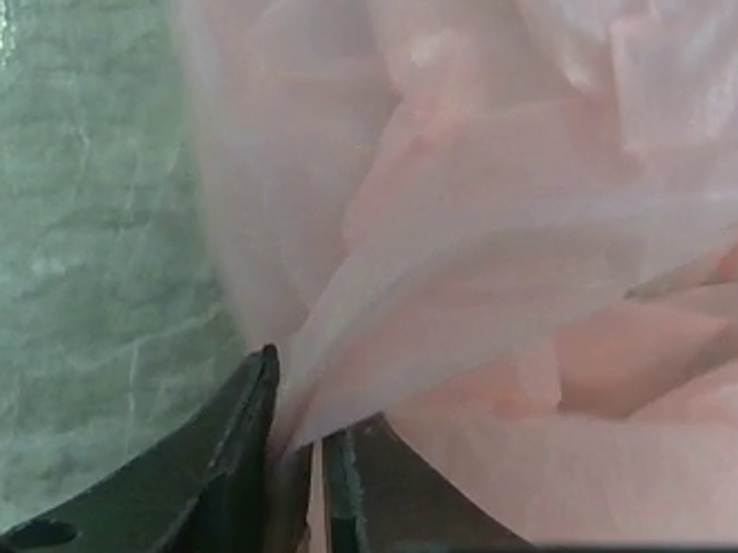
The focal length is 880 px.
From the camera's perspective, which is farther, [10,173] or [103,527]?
[10,173]

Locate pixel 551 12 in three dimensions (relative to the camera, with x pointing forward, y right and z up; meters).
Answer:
(0.194, 0.040, 0.058)

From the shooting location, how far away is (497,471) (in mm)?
197

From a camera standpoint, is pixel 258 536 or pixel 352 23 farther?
pixel 352 23

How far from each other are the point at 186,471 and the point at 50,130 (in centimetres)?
12.2

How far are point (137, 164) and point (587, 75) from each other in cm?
10.2

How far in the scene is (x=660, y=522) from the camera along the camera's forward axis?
0.659ft

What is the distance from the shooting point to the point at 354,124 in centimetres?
20.0

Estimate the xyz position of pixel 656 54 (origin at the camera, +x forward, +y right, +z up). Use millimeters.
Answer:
(193, 63, 48)

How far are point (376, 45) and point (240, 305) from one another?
6.9cm

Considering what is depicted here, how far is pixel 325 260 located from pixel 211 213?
3.0 centimetres

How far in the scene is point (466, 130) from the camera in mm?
194

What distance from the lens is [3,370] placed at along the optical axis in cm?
19.3

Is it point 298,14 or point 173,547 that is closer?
point 173,547

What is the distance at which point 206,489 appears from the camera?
0.088 meters

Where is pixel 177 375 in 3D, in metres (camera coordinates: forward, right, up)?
(0.207, -0.046, -0.023)

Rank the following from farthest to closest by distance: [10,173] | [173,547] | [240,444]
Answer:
[10,173]
[240,444]
[173,547]

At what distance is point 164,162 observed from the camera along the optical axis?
0.655 ft

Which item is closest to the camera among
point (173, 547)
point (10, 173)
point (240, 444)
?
point (173, 547)

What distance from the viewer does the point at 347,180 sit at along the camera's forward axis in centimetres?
19.9

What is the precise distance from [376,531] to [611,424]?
0.142 meters

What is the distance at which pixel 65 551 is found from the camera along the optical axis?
6.7cm
